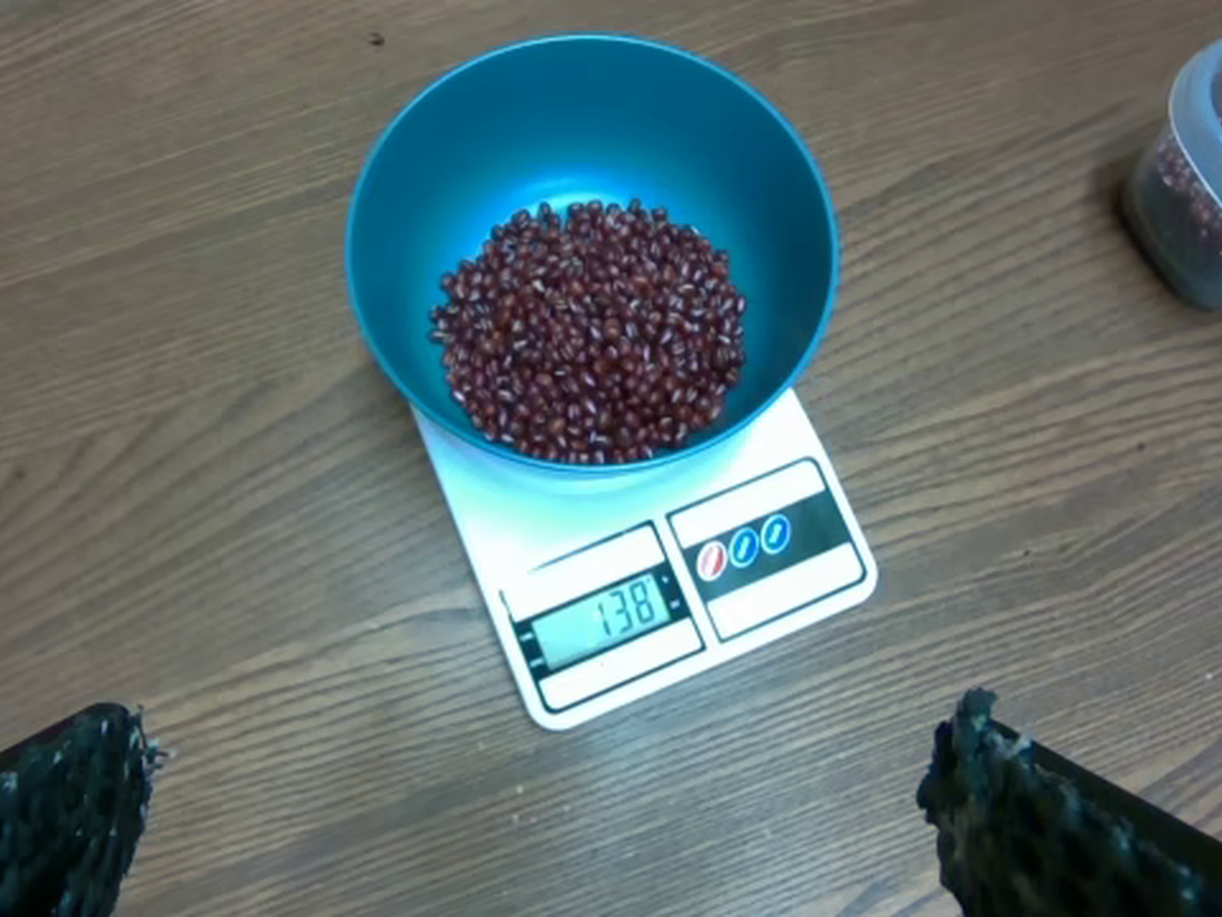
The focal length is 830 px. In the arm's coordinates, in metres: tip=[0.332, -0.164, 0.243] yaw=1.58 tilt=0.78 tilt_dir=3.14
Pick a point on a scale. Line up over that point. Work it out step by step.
Scale: at (490, 520)
Going straight down, the gripper lands at: (539, 741)
Error right in the picture ≈ -0.020 m
Error up in the picture ≈ 0.084 m
Picture right, in the arm's axes = (cos(yaw), sin(yaw)) = (cos(1.58), sin(1.58)) = (-0.009, 1.000)
Picture up, in the arm's axes = (-sin(yaw), cos(yaw)) = (-1.000, -0.009)
Move = error right × picture right + error up × picture up = -0.020 × (-0.009, 1.000) + 0.084 × (-1.000, -0.009) = (-0.084, -0.021) m
New position = tip + move = (0.332, -0.164) + (-0.084, -0.021) = (0.248, -0.185) m
Distance to move = √((-0.084)² + (-0.021)²) = 0.087 m
Lined up already (within 0.02 m)? 0.087 ≥ 0.02, so no
